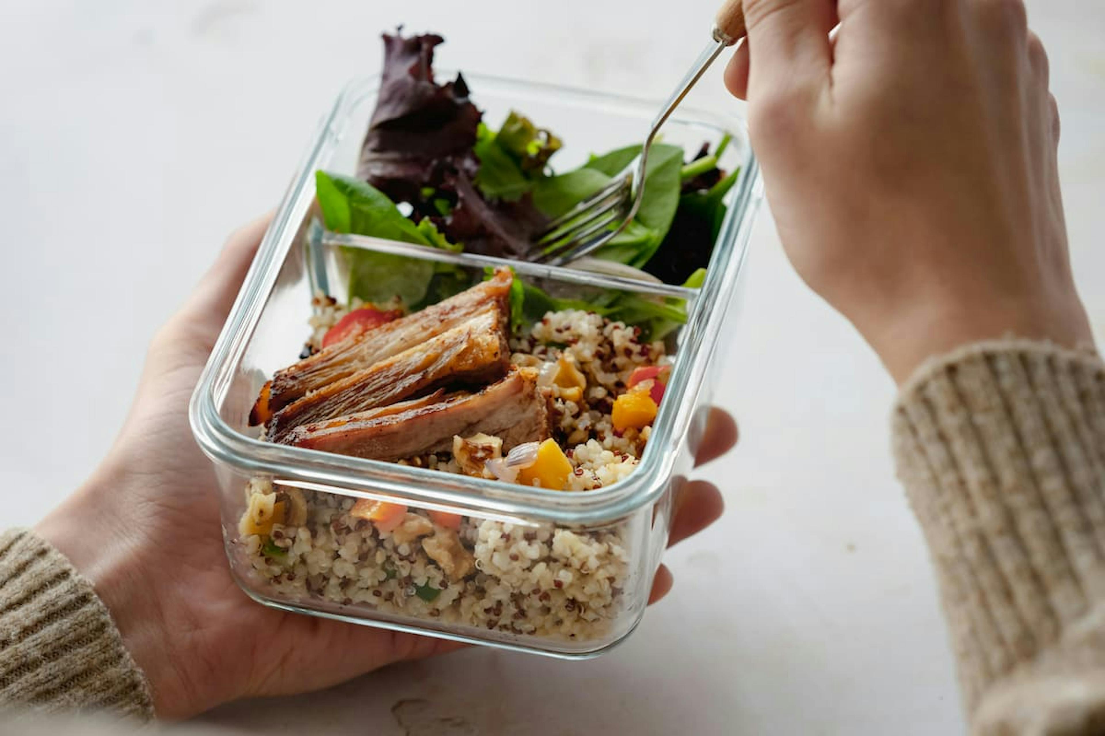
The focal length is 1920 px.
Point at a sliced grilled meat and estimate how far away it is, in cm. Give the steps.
Pixel: (436, 423)
Opposite edges: (289, 443), (547, 403)
Size in pixels = √((547 − 289)² + (443 − 403)²) = 261 px
Real size ≈ 7.4 cm
Depth = focal length × real size / size in pixels = 1920 × 7.4 / 261 = 54.4 cm
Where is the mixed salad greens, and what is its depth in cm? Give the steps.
Pixel: (505, 196)
Opposite edges: (316, 172), (711, 242)
Size in pixels = √((711 − 316)² + (242 − 172)²) = 401 px
Real size ≈ 13.5 cm
Depth = focal length × real size / size in pixels = 1920 × 13.5 / 401 = 64.6 cm
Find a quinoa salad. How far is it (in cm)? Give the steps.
Pixel: (507, 437)
Opposite edges: (242, 519), (653, 417)
Size in pixels = √((653 − 242)² + (519 − 417)²) = 423 px
Real size ≈ 12.0 cm
Depth = focal length × real size / size in pixels = 1920 × 12.0 / 423 = 54.5 cm
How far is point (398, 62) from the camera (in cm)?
66.1
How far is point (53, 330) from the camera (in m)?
0.725
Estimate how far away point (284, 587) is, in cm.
55.8
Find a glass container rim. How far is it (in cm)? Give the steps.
Pixel: (428, 477)
Opposite edges: (189, 407), (728, 296)
Size in pixels = √((728 − 189)² + (407 − 296)²) = 550 px
Real size ≈ 15.4 cm
Depth = focal length × real size / size in pixels = 1920 × 15.4 / 550 = 53.8 cm
